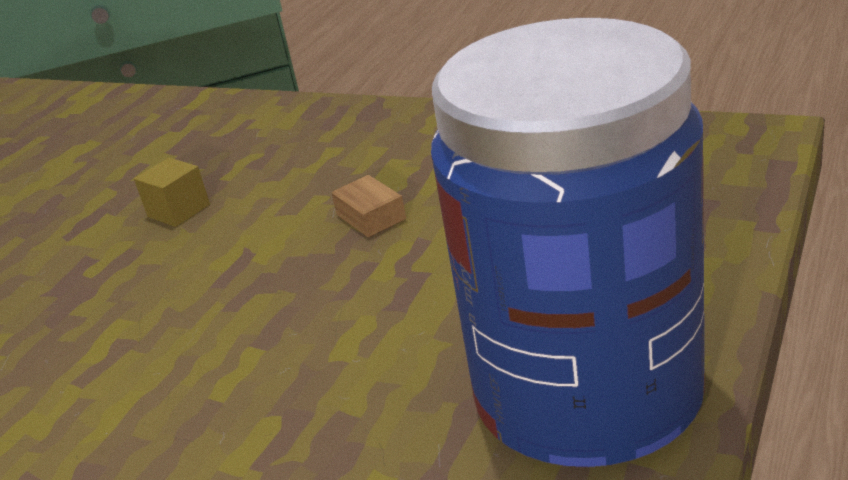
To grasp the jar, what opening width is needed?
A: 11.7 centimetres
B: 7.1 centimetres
B
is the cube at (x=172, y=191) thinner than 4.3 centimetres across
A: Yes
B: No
A
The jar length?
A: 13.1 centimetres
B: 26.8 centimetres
A
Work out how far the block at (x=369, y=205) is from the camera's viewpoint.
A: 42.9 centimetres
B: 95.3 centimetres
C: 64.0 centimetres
A
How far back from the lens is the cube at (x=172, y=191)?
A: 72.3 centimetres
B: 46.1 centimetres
B
